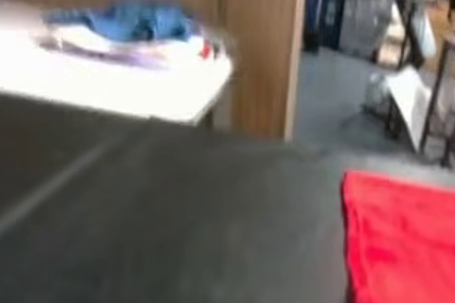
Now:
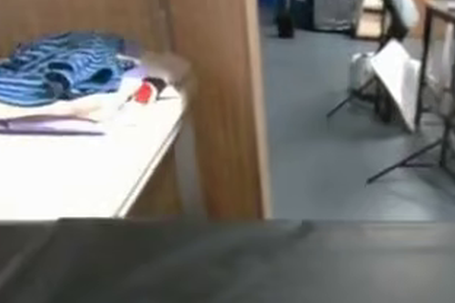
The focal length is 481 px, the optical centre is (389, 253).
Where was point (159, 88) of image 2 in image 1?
[216, 50]
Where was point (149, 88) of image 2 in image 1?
[209, 49]
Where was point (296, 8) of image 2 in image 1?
[325, 27]
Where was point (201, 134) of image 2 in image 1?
[238, 104]
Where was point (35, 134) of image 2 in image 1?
[124, 65]
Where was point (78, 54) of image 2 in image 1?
[160, 12]
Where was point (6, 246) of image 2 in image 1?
[116, 122]
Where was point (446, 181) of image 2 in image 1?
hidden
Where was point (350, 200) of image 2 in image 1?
hidden
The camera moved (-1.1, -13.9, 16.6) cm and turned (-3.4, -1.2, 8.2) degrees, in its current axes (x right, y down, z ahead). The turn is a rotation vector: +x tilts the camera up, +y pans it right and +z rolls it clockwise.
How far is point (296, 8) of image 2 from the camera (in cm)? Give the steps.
Same point in image 1: (325, 27)
Lens distortion: small
Corrected for the turn = (325, 27) rotated by (3.4, 1.2, -8.2) degrees = (299, 3)
Disparity in y = 3 - 8 = -5 px, too small to triangulate
Depth by eye ≈ 575.9 cm
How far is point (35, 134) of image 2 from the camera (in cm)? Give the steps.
Same point in image 1: (124, 65)
Lens distortion: too large to triangulate
Depth by eye ≈ 61.8 cm
